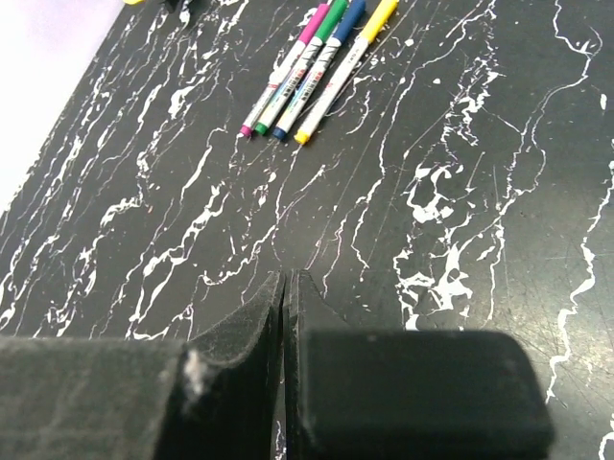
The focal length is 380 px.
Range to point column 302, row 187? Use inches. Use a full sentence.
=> The distance between the lens and point column 302, row 187 is 11.8 in.
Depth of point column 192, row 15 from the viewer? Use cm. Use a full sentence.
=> Point column 192, row 15 sits 47.0 cm from the camera.
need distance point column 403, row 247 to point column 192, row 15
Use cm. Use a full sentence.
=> The real-world distance between point column 403, row 247 and point column 192, row 15 is approximately 41.6 cm.
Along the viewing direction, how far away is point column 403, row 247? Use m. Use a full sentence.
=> From the viewpoint of this photo, point column 403, row 247 is 0.246 m away.
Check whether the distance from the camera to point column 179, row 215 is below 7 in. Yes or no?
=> No.
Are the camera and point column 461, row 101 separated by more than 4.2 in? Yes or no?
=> Yes.
